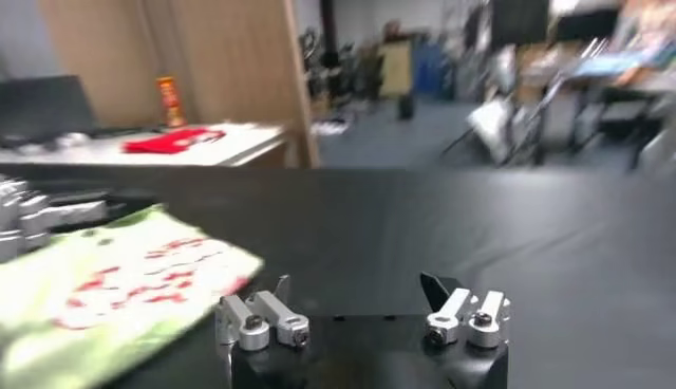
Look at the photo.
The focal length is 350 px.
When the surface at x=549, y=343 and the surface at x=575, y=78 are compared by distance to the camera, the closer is the surface at x=549, y=343.
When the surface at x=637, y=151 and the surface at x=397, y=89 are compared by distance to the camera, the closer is the surface at x=637, y=151.
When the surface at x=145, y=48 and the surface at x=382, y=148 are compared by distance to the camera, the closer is the surface at x=145, y=48.
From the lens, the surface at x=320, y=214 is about 1.7 feet away.
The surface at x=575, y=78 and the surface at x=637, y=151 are 2.1 feet apart.
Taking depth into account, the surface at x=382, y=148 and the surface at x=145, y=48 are 8.4 feet apart.
